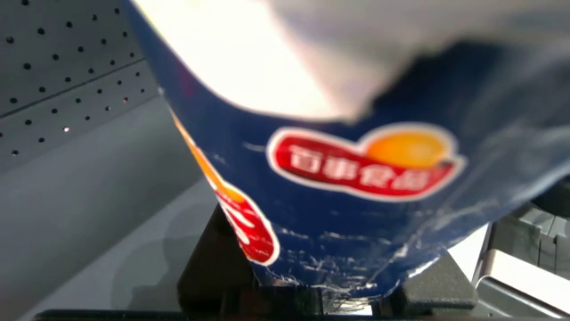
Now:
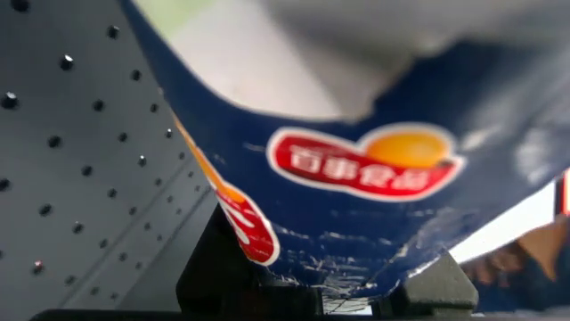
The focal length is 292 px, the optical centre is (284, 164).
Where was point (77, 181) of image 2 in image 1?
[88, 19]
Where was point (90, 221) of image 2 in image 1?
[88, 48]
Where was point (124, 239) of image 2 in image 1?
[103, 78]
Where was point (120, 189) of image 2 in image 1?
[109, 41]
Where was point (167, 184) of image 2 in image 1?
[137, 60]
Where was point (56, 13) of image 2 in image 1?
out of view
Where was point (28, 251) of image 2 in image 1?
[55, 40]
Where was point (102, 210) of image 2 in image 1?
[96, 47]
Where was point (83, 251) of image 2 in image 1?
[79, 65]
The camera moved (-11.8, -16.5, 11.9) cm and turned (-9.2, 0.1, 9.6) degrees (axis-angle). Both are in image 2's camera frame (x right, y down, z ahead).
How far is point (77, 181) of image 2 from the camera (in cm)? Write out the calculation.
Same point in image 1: (88, 19)
Lens distortion: small
Corrected for the turn = (88, 19) rotated by (9.2, -0.1, -9.6) degrees = (42, -5)
Parallax in y = -5 - 181 = -186 px
Pixels from centre = -5 - 164 = -169 px
Depth = (focal length * move down - pixels from centre * move ahead) / parallax = (292 * (-16.5) - (-169) * 11.9) / (-186) = (-4818 - (-2011.1)) / (-186) = -2806.9 / (-186) = 15.1 cm
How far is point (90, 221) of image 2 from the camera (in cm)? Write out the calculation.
Same point in image 1: (88, 48)
Lens distortion: small
Corrected for the turn = (88, 48) rotated by (9.2, -0.1, -9.6) degrees = (51, 28)
Parallax in y = 28 - 221 = -193 px
Pixels from centre = 28 - 164 = -136 px
Depth = (focal length * move down - pixels from centre * move ahead) / parallax = (292 * (-16.5) - (-136) * 11.9) / (-193) = (-4818 - (-1618.4)) / (-193) = -3199.6 / (-193) = 16.6 cm
